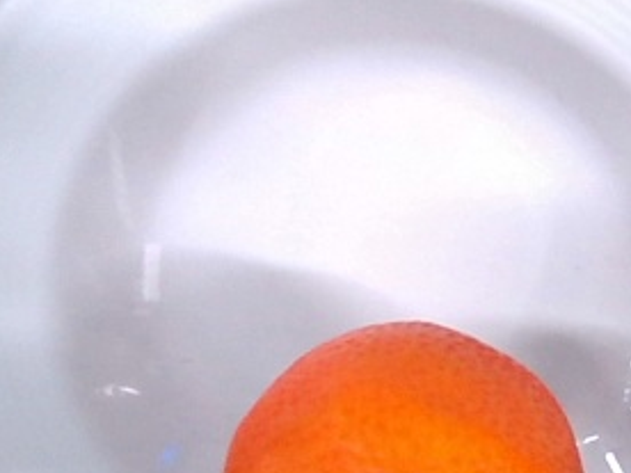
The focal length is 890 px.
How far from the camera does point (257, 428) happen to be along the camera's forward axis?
0.149 metres

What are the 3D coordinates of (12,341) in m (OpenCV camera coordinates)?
(-0.071, 0.025, 0.226)

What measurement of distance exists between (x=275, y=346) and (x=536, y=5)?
11.2cm

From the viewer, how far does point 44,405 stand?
23.0 cm

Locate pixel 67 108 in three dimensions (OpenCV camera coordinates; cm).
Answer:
(-5.4, -2.8, 20.9)

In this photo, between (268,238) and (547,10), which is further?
(268,238)

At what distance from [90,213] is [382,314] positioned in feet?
0.251

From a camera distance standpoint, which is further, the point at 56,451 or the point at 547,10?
the point at 56,451

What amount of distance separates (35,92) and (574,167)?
12.6 centimetres

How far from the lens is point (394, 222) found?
0.746 feet

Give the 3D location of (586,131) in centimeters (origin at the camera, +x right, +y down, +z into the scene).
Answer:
(6.6, -2.6, 20.8)

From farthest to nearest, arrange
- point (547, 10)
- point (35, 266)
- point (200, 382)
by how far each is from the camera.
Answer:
point (200, 382) → point (35, 266) → point (547, 10)

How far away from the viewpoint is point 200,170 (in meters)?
0.225

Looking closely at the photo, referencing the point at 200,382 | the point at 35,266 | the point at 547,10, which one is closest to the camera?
the point at 547,10

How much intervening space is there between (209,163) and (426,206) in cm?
5.5

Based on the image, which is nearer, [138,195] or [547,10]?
[547,10]

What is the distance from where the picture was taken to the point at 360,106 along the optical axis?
21.8 centimetres

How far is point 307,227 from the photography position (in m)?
0.231

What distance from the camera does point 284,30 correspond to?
0.675 feet

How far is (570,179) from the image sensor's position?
216 millimetres

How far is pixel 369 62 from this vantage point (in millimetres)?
212

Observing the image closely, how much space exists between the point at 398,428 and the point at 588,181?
0.104 meters
